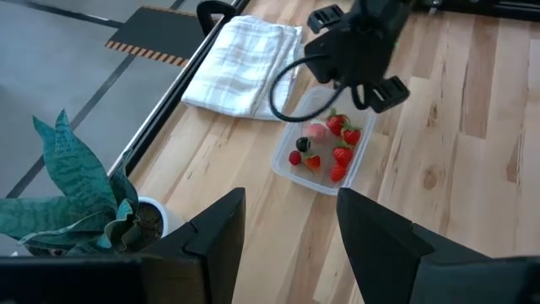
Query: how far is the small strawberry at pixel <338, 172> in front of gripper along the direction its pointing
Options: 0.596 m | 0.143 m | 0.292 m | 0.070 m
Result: 0.292 m
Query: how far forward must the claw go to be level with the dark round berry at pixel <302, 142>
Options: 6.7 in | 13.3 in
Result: 13.3 in
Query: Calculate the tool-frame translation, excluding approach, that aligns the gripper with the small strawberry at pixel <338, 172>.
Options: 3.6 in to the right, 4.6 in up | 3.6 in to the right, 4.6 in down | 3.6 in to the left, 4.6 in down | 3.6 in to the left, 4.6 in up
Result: 3.6 in to the right, 4.6 in down
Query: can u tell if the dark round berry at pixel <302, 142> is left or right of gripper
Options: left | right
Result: right
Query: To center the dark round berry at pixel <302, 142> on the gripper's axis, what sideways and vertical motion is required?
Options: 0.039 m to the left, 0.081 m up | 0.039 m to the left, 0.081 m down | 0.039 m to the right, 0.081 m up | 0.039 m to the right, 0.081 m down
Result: 0.039 m to the right, 0.081 m down
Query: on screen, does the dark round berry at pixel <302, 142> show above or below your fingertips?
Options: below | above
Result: above
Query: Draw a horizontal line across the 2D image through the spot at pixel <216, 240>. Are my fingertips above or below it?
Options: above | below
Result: above
